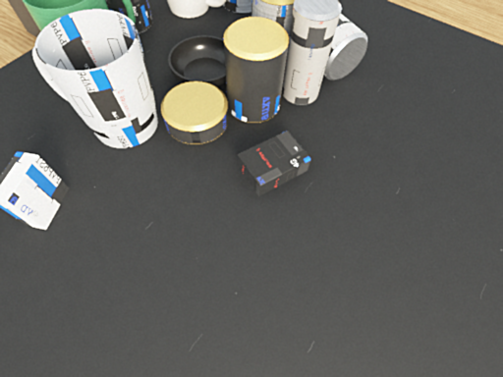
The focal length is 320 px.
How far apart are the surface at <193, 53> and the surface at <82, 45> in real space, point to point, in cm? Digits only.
16.9
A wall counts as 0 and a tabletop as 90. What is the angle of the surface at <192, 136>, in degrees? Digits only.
0
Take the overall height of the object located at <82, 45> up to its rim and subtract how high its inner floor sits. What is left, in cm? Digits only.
12.0
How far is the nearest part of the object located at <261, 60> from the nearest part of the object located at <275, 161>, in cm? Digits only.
4.2
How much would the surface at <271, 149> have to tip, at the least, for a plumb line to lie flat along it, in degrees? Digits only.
90
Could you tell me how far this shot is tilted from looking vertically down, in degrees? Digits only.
30
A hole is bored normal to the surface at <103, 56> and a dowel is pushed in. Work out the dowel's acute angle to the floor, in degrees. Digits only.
3
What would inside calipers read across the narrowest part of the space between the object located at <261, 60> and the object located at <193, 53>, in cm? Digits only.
1.0
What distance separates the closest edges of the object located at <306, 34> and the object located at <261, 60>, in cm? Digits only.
0.8
